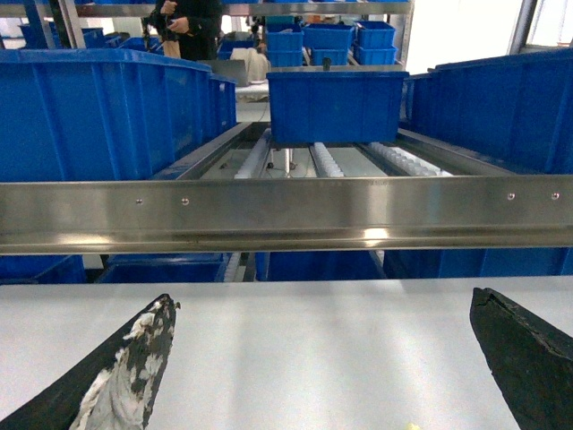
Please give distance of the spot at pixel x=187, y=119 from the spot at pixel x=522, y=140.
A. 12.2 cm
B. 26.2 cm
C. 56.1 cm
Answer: C
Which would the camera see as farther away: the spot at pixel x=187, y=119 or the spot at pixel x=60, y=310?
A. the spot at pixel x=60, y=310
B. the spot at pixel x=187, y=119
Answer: B
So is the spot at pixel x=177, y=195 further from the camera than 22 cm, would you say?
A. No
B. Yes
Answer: B
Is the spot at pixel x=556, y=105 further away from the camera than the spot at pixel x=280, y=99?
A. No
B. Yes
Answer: A
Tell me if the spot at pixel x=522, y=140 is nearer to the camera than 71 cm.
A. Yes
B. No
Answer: A
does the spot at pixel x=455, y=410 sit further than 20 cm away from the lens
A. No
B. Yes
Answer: B
